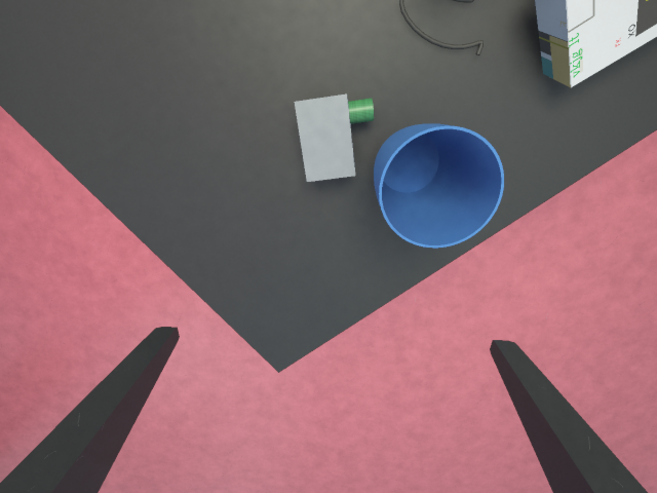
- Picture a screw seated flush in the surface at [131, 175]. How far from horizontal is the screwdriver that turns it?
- Approximately 90°
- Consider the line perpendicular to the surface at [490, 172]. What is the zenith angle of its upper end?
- Approximately 89°
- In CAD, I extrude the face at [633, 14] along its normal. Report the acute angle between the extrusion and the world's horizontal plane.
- Approximately 65°
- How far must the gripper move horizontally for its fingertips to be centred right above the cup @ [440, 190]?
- Approximately 2.8 inches
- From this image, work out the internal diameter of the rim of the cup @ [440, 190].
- Approximately 3.1 inches
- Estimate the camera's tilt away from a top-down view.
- Approximately 22°
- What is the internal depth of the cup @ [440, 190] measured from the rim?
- Approximately 4.8 inches
